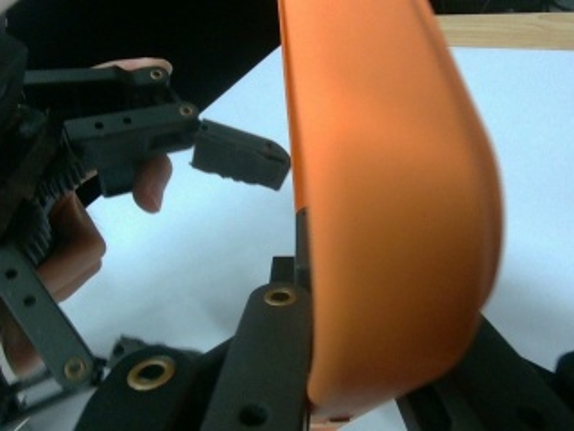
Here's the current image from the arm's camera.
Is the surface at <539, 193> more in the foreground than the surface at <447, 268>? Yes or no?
no
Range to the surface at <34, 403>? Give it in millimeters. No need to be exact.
106
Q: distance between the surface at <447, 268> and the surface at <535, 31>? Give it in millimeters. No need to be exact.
453
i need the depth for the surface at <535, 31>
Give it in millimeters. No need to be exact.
384
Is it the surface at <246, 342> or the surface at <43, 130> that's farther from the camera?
surface at <43, 130>
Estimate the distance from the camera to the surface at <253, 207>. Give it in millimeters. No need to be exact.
355
